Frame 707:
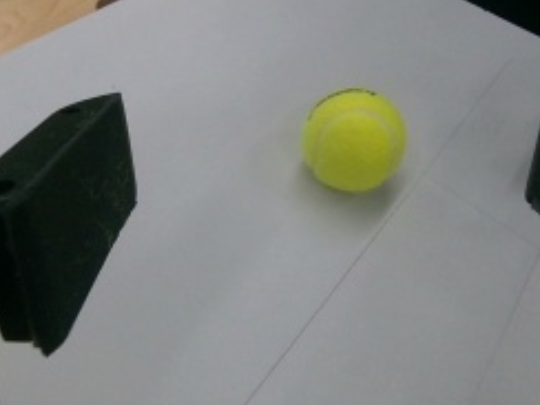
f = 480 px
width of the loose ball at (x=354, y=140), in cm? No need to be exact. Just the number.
6
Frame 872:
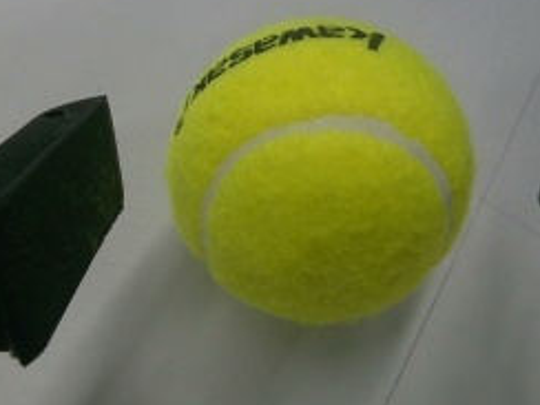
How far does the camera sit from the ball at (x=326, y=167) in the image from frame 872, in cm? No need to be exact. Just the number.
8
